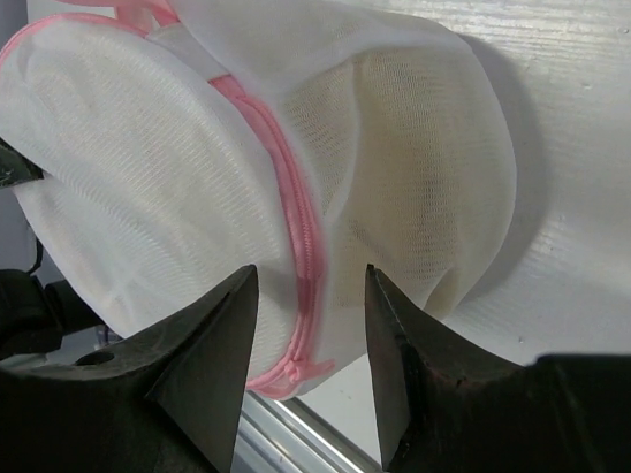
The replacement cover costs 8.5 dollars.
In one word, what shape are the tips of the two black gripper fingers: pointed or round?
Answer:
Pointed
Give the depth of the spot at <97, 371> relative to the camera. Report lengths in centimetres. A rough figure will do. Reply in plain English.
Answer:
The camera sees the spot at <97, 371> at a depth of 7 centimeters.
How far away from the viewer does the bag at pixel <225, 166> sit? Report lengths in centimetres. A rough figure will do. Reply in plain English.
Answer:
Judging by eye, the bag at pixel <225, 166> is 14 centimeters from the camera.
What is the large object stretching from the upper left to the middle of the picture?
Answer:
It looks like a white mesh fabric bag with pink trim.
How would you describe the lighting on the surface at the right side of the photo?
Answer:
Fairly even, with a soft shadow
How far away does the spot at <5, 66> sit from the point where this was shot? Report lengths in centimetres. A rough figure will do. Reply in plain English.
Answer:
The image puts the spot at <5, 66> at a depth of 16 centimeters.
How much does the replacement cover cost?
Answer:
The replacement cover costs 8.5 dollars.
